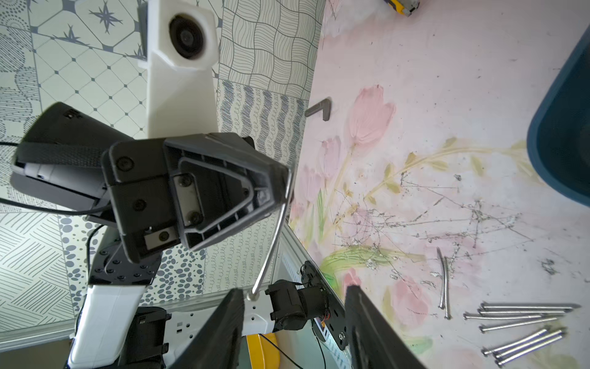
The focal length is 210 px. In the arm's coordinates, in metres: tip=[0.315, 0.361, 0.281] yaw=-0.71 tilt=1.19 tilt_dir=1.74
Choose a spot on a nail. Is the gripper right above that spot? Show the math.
Nail: pixel (517, 355)
Spot straight below the gripper: (522, 255)
Offset right in the image ≈ -0.018 m
Offset up in the image ≈ -0.097 m
Image right, in the arm's axes = (cos(yaw), sin(yaw)) = (cos(-0.71), sin(-0.71)) = (0.758, -0.652)
Image up, in the arm's axes = (-sin(yaw), cos(yaw)) = (0.652, 0.758)
Move = offset right × image right + offset up × image up = -0.018 × (0.758, -0.652) + (-0.097) × (0.652, 0.758) = (-0.077, -0.062) m
Target = tip + move = (0.315, 0.361) + (-0.077, -0.062) = (0.238, 0.299) m
Distance to move = √((-0.077)² + (-0.062)²) = 0.099 m
Lined up (within 0.02 m)? 0.099 ≥ 0.02, so no
